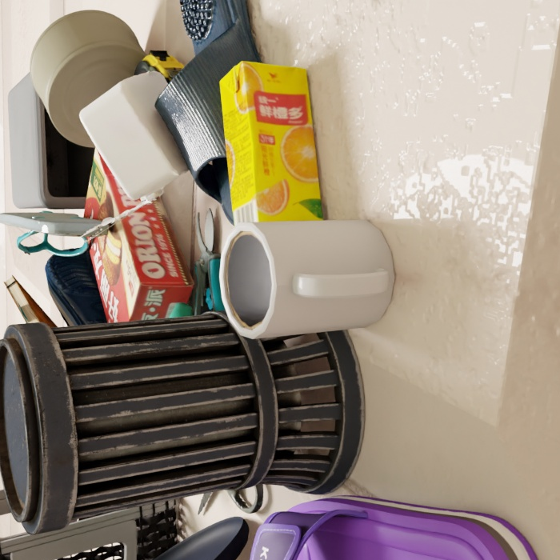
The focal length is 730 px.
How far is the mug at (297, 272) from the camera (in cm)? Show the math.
Edges: (220, 283), (395, 275)
Physical span: about 11.3 cm
Span in the image = sqrt((395 - 220)^2 + (283 - 275)^2) = 175 px
Depth = focal length * physical span / span in the image = 730 * 11.3 / 175 = 47.1 cm
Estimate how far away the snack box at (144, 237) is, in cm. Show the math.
Edges: (97, 152), (139, 321)
Physical span: about 19.1 cm
Span in the image = sqrt((139 - 97)^2 + (321 - 152)^2) = 174 px
Depth = focal length * physical span / span in the image = 730 * 19.1 / 174 = 80.1 cm
